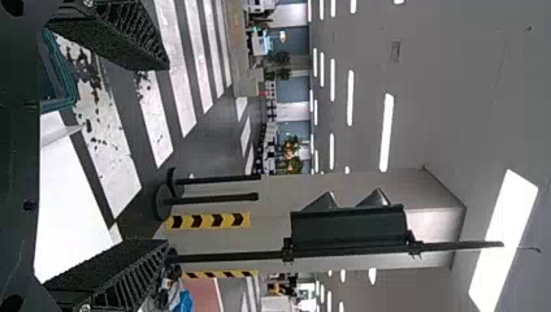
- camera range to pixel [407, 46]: 3.43 m
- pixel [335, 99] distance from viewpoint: 8.10 m
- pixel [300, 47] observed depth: 13.80 m
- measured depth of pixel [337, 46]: 7.60 m
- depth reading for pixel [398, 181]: 2.93 m
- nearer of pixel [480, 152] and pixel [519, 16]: pixel [519, 16]
